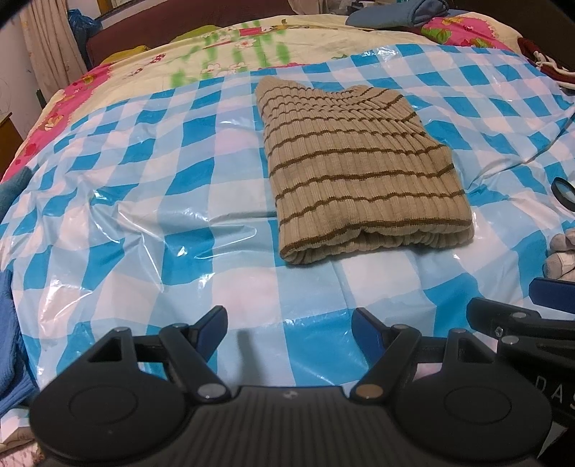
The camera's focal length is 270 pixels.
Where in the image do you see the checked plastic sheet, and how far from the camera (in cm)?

(144,172), 31.3 centimeters

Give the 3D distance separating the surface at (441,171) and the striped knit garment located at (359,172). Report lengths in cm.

approximately 7.8 centimeters

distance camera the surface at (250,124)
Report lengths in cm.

approximately 32.6 centimeters

